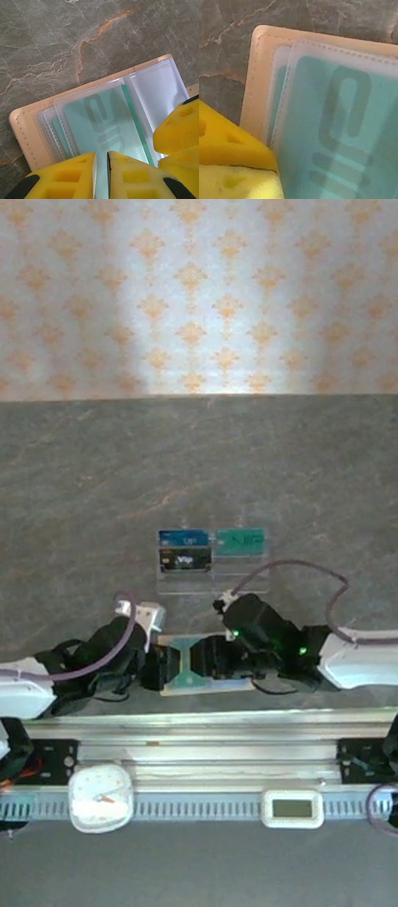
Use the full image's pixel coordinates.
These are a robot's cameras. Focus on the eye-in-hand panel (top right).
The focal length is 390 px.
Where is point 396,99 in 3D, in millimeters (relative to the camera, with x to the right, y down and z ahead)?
(26, 0, 104)

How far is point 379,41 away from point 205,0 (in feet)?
0.303

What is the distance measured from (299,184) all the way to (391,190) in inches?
1.32

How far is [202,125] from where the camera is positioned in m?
0.126

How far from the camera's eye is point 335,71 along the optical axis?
0.119 metres

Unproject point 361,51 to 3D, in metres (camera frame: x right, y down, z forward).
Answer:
(0.019, -0.014, 0.117)

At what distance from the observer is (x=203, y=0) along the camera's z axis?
178 millimetres

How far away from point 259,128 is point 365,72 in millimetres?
51

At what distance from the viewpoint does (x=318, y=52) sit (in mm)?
125

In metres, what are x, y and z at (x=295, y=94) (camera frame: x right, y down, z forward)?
(-0.001, -0.002, 0.130)

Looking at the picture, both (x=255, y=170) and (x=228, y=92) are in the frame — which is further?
(x=228, y=92)

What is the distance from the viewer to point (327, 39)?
5.05 inches

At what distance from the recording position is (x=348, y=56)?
117mm

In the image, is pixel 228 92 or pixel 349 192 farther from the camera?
pixel 228 92

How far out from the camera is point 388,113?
0.106m

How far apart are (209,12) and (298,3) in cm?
5.3

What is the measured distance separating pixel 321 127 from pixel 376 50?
0.028 meters

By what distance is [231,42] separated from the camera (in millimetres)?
164

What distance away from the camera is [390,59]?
0.109 m
